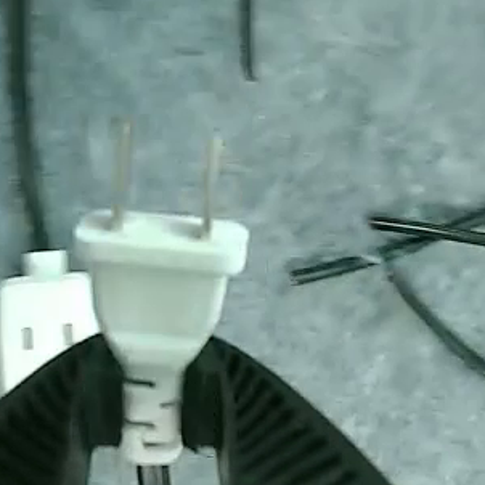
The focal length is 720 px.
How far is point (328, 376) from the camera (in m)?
0.24
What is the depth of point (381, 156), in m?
0.24
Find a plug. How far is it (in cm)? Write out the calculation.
Pixel: (161, 268)
Edges: (90, 273), (219, 316)
Span in pixels = √((219 − 90)² + (316 − 273)²) = 136 px
True span ≈ 2.3 cm
Depth = focal length × true span ÷ span in pixels = 720 × 2.3 ÷ 136 = 12.2 cm
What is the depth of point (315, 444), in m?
0.10
